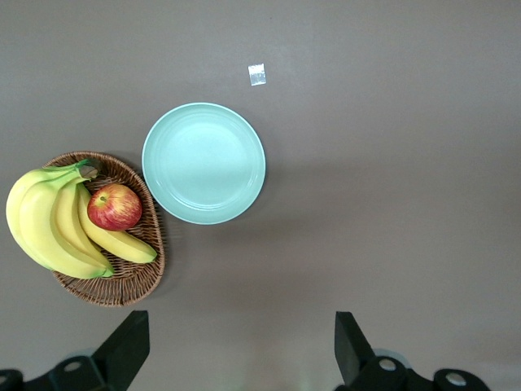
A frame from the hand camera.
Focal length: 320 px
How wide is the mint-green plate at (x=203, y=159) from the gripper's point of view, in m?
0.20 m

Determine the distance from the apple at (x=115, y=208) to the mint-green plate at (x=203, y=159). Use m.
0.16 m

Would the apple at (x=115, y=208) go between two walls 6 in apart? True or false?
true

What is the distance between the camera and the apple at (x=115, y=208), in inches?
19 in

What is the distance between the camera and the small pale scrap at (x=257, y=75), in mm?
493 mm

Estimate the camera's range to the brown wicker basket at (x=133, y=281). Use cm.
58 cm

